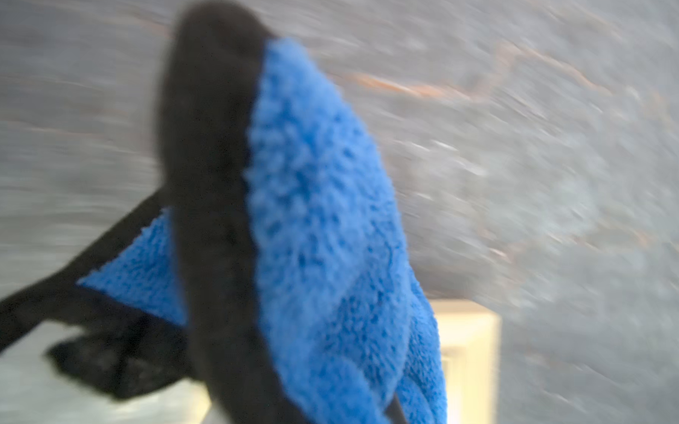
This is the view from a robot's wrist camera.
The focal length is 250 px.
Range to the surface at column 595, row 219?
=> The camera is 18.2 centimetres from the surface at column 595, row 219.
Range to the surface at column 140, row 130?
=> The camera is 11.2 centimetres from the surface at column 140, row 130.
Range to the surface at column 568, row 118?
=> The camera is 17.6 centimetres from the surface at column 568, row 118.
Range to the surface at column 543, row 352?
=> The camera is 16.9 centimetres from the surface at column 543, row 352.
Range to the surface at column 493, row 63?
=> The camera is 16.1 centimetres from the surface at column 493, row 63.
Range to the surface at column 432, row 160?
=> The camera is 15.0 centimetres from the surface at column 432, row 160.
